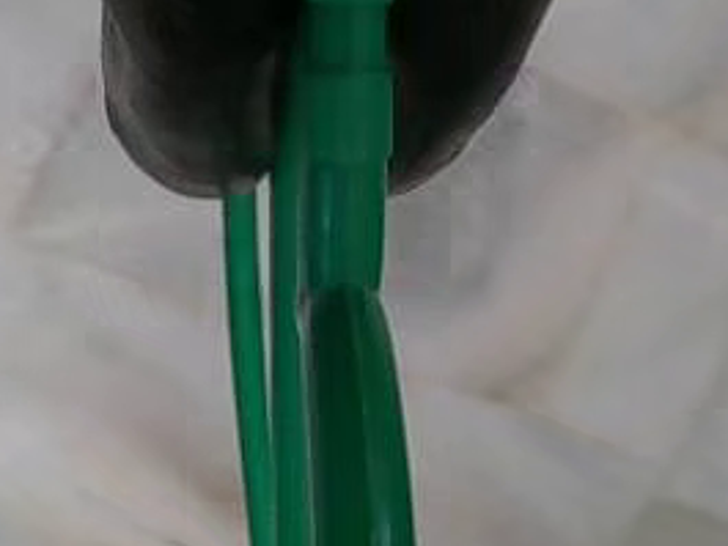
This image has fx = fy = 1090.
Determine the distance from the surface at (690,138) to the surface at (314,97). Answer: 81.1 centimeters.
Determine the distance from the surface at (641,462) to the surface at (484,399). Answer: 16.2 centimeters.
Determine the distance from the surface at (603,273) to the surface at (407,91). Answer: 80.5 centimeters.
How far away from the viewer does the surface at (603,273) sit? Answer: 85.8 centimeters.
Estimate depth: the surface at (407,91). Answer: 7.2 centimeters.
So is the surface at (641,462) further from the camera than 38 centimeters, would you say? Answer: Yep.
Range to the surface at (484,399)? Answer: 87.0 centimeters.
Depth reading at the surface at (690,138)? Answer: 83.7 centimeters.
